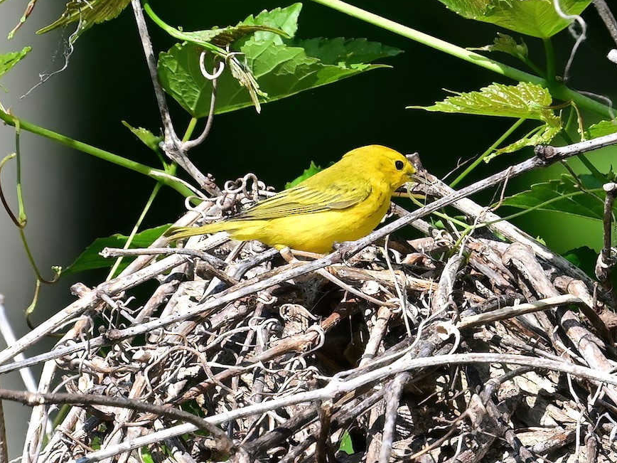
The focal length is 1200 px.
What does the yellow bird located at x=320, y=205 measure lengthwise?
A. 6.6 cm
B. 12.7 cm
B. 12.7 cm
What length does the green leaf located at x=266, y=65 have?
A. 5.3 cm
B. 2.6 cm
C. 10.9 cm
C. 10.9 cm
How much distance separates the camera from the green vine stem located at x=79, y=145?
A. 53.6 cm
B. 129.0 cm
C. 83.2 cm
A. 53.6 cm
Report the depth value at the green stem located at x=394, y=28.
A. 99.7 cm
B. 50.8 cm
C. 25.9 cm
B. 50.8 cm
